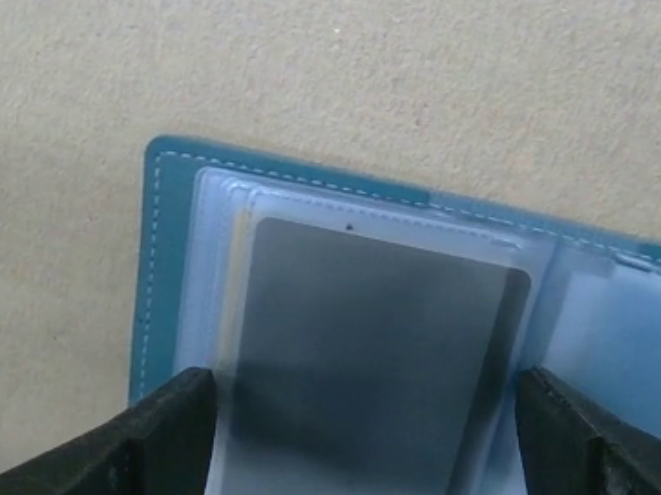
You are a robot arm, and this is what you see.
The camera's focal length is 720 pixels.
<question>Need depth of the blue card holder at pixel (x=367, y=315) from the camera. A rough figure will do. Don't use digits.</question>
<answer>fourteen centimetres</answer>
